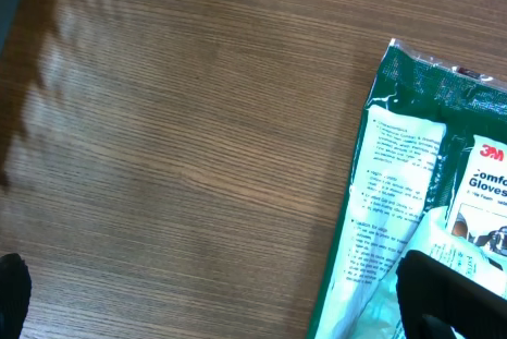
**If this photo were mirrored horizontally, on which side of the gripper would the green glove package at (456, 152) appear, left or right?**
left

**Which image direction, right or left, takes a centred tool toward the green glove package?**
right

